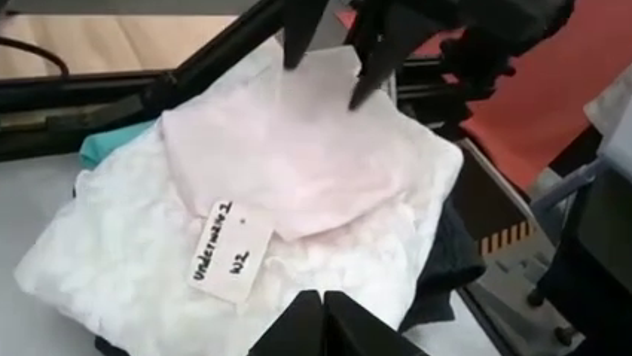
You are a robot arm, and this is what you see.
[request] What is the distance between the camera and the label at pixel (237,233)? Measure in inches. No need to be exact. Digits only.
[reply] 11
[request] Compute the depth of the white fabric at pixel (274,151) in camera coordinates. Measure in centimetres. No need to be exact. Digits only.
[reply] 30
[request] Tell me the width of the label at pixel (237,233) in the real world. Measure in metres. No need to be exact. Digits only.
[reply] 0.04
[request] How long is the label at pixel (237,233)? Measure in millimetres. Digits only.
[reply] 55
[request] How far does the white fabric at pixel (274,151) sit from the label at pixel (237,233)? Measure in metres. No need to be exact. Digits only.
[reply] 0.06
